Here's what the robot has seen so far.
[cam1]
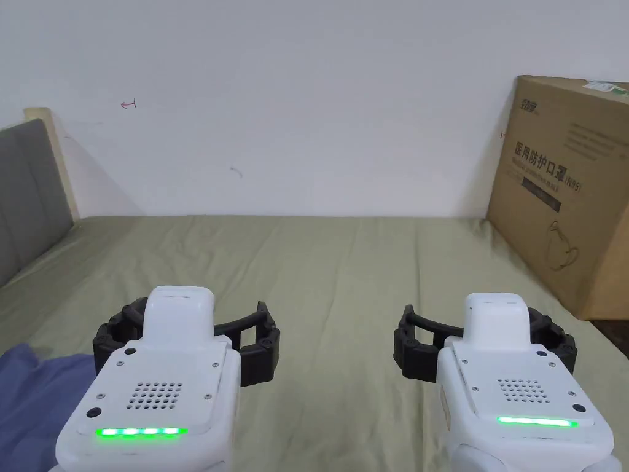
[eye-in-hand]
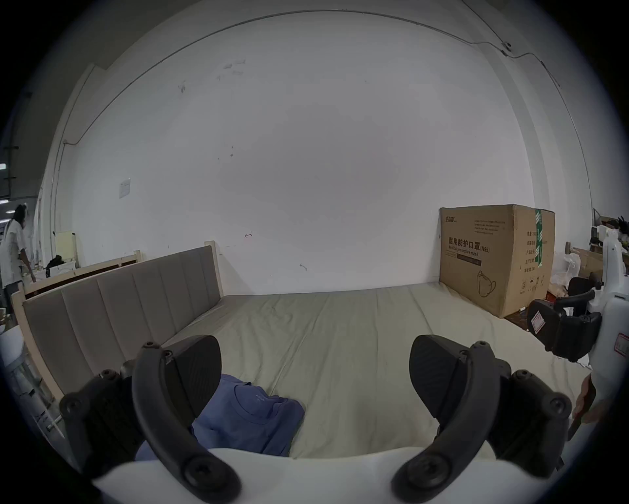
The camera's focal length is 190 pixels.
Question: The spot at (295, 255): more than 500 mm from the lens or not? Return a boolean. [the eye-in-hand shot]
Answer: true

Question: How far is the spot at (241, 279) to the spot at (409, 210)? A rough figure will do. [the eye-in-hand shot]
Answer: The distance from the spot at (241, 279) to the spot at (409, 210) is 1171 mm.

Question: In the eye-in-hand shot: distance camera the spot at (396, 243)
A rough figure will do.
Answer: Measured from the camera, the spot at (396, 243) is 1089 mm away.

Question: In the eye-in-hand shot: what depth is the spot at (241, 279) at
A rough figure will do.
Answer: The spot at (241, 279) lies at roughly 1166 mm from the camera.

